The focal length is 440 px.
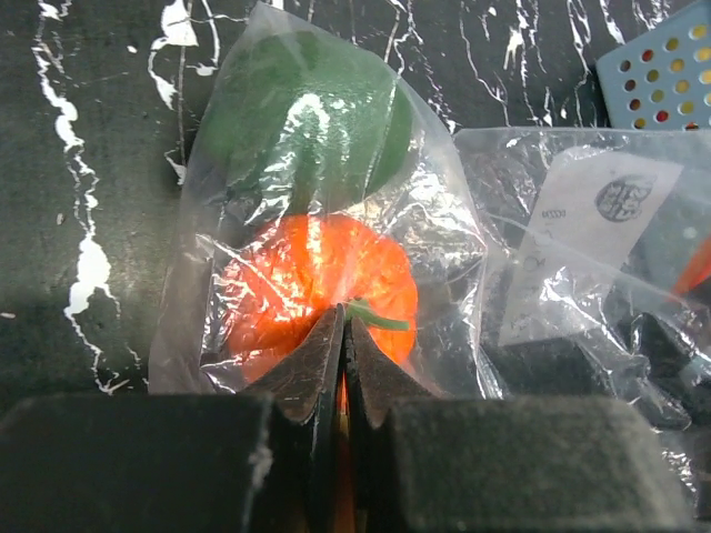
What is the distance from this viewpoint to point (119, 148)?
16.6 cm

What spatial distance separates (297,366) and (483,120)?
0.765ft

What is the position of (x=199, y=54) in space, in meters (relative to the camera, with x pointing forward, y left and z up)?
(0.185, 0.064, 0.092)

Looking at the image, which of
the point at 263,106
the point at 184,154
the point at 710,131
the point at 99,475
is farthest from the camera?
the point at 710,131

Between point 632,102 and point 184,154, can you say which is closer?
point 184,154

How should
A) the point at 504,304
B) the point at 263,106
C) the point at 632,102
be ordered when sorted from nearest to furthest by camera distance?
the point at 263,106 → the point at 504,304 → the point at 632,102

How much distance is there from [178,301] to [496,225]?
0.625ft

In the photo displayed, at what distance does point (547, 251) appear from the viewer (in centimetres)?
26.7

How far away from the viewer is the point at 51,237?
0.15m

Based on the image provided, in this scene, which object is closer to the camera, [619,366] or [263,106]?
[263,106]

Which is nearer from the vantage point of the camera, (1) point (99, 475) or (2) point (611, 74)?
(1) point (99, 475)

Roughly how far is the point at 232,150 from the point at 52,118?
0.216 feet

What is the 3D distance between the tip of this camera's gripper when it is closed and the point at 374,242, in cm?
3.4

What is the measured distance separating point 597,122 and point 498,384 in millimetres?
237

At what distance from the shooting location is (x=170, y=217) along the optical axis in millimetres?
174

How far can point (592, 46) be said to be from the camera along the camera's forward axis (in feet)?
1.14

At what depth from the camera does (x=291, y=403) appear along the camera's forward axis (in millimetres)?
74

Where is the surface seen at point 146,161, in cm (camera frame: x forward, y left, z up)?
(17.1, 8.0, 4.3)

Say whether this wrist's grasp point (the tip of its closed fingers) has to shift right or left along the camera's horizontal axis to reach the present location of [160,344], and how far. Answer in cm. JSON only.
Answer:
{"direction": "left", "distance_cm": 7.0}

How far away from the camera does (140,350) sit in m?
0.16

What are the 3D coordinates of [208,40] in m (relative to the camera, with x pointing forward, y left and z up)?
(0.187, 0.061, 0.099)

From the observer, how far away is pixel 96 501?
1.14 inches

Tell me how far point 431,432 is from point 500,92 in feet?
0.98

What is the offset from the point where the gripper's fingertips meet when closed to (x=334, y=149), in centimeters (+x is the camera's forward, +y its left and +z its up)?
(1.2, 0.3, 6.3)

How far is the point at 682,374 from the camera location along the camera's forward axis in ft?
0.65

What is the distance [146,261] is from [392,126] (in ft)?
0.37

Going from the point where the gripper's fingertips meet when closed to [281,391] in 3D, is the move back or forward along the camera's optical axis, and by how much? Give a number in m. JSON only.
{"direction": "back", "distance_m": 0.068}
